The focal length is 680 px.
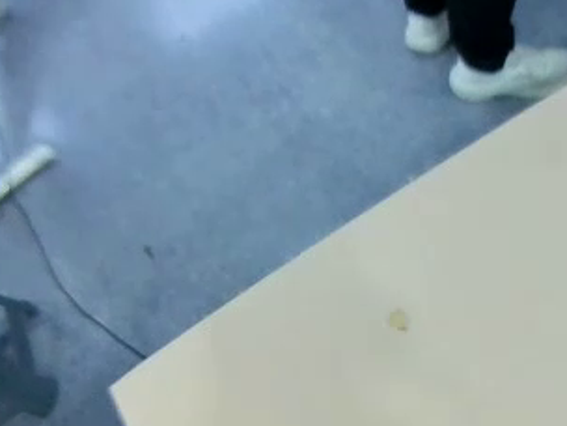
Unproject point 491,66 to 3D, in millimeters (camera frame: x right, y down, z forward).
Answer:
(476, -353, 1519)

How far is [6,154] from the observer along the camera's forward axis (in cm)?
206.2

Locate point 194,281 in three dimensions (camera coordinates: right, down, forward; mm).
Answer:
(-219, 163, 1654)

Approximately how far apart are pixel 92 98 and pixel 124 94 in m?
0.117

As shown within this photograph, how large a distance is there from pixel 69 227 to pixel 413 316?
1480mm

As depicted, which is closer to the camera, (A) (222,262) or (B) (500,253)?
(B) (500,253)

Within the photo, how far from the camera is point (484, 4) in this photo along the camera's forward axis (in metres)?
1.328

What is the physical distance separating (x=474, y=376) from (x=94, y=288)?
4.556 feet

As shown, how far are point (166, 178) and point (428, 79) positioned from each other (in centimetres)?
73.2

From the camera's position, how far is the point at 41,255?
1843 millimetres

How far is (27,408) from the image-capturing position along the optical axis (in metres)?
1.554

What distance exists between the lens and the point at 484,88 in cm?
157.1

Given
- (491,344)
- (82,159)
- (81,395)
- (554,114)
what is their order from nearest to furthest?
1. (491,344)
2. (554,114)
3. (81,395)
4. (82,159)

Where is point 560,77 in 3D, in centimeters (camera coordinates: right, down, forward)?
(67.0, -35.0, 155.9)

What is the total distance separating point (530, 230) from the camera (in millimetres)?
551

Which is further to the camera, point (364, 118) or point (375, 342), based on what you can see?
point (364, 118)

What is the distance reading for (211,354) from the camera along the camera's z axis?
590 millimetres

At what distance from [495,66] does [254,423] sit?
3.990ft

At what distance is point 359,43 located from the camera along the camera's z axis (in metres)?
1.817

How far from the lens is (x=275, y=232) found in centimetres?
164.4

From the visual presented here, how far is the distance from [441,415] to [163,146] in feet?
4.818

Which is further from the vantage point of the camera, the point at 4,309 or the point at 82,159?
the point at 82,159

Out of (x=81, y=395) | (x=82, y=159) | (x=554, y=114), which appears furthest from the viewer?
(x=82, y=159)
